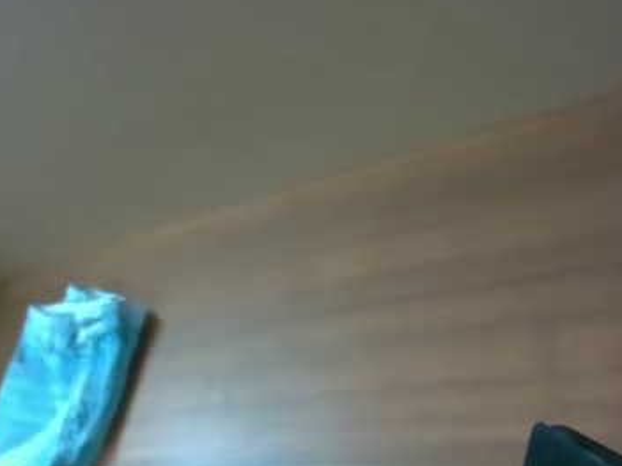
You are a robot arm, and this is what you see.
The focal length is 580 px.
| est. distance point [231, 11] to point [112, 360] (millimeters) | 447 |
| lens-to-point [569, 282] distance (millimeters) | 561 |
| camera depth of point [231, 11] (millimeters) | 619 |
| Euclidean point [412, 38]–point [420, 434] (millimeters) | 409 |
| farther object (point [355, 11] | point [112, 360]) | point [112, 360] |
| spatial distance point [569, 282] to point [355, 11] (millimeters) | 346 |
